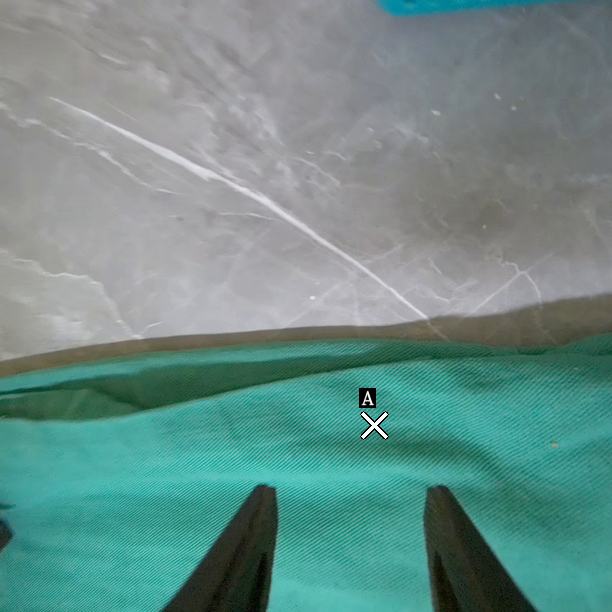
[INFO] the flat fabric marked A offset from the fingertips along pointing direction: 70 mm
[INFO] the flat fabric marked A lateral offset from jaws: 17 mm right
